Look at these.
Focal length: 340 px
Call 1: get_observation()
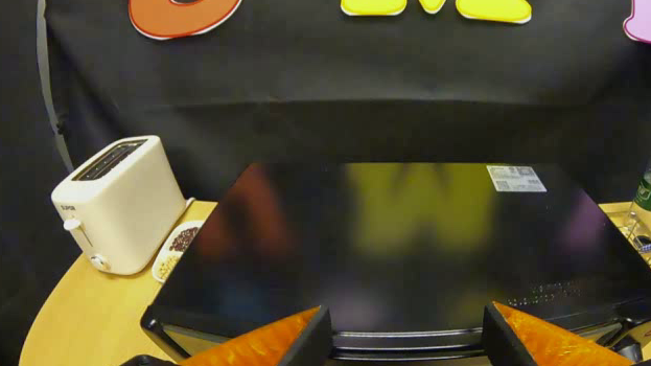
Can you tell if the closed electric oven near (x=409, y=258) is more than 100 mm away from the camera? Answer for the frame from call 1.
yes
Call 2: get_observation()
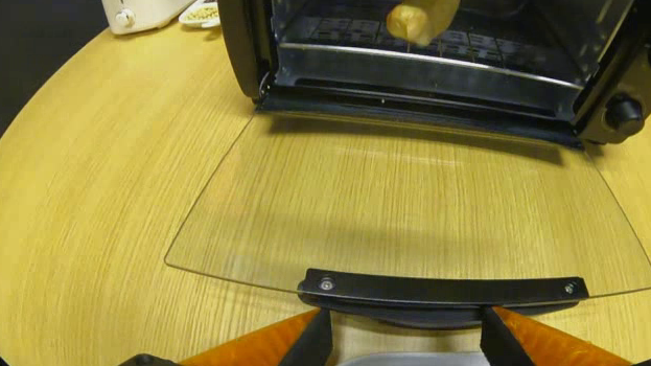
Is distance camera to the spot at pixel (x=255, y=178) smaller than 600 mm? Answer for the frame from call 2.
yes
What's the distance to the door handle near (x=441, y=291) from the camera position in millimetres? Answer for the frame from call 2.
The door handle near (x=441, y=291) has a depth from the camera of 144 mm.
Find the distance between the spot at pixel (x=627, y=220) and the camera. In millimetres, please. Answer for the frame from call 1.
The distance between the lens and the spot at pixel (x=627, y=220) is 356 mm.
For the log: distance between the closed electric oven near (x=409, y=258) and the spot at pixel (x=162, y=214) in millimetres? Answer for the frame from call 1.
The estimated distance from the spot at pixel (x=162, y=214) to the closed electric oven near (x=409, y=258) is 466 mm.
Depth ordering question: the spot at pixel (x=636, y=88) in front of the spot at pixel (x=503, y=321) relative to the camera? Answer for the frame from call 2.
no
